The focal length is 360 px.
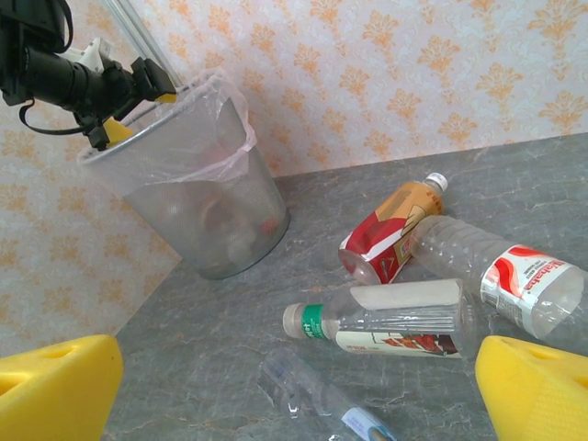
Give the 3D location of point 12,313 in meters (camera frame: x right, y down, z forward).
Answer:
(-0.486, 0.164, 0.606)

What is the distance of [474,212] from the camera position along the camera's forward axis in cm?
47.0

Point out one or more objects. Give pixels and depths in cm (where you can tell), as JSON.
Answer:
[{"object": "large clear bottle", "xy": [514, 279]}, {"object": "orange-label bottle", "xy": [390, 230], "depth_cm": 42.6}, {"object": "green-collared bottle", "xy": [395, 317], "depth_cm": 32.7}, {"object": "small clear bottle", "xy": [322, 395]}]

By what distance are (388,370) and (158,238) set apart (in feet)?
2.02

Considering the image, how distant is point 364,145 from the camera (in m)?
0.69

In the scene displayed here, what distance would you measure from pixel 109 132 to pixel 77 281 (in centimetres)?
35.2

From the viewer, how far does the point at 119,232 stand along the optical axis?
2.446 ft

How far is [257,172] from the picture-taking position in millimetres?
589

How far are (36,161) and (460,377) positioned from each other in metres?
0.73

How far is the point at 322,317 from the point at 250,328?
6.00 inches

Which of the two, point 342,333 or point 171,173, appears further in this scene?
point 171,173

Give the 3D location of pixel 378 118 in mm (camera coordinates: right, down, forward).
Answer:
(144, -178, 641)

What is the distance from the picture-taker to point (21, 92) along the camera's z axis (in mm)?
388

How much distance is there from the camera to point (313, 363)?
406mm

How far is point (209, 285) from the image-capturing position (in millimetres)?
632

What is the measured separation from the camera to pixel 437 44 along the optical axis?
514mm

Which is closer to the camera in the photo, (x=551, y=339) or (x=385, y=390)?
(x=551, y=339)

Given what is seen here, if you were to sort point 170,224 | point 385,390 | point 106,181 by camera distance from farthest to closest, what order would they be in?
point 170,224 → point 106,181 → point 385,390
